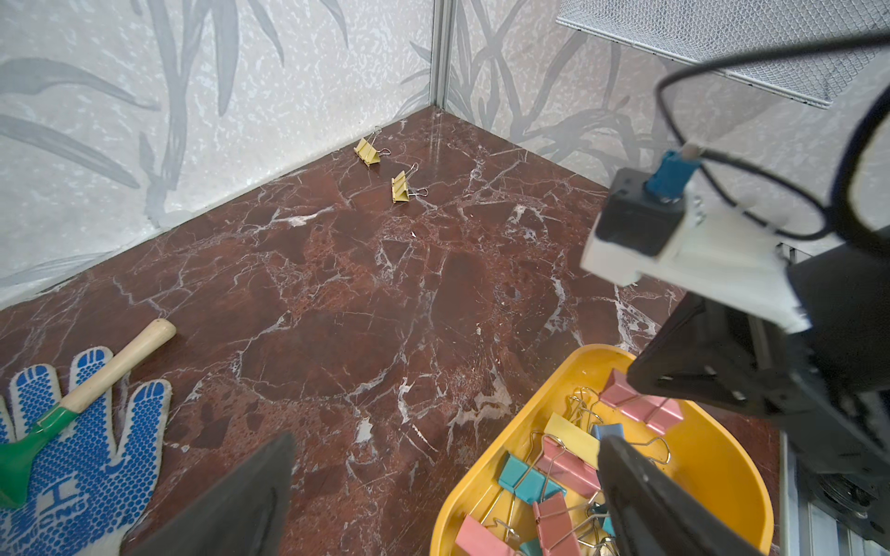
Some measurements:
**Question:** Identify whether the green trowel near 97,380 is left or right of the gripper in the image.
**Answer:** Left

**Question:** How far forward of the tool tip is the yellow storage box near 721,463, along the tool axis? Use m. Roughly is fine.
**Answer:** 0.10 m

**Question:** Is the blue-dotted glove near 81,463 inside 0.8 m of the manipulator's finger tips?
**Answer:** Yep

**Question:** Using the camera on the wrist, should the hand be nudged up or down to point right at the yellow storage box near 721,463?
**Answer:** Down

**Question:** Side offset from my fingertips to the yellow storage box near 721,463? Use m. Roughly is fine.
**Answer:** Right by 0.23 m

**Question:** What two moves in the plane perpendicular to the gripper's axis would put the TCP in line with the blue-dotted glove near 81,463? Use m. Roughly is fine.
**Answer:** Left by 0.29 m, down by 0.15 m

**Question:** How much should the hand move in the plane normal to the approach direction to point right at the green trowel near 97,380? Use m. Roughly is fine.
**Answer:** Left by 0.30 m, down by 0.11 m

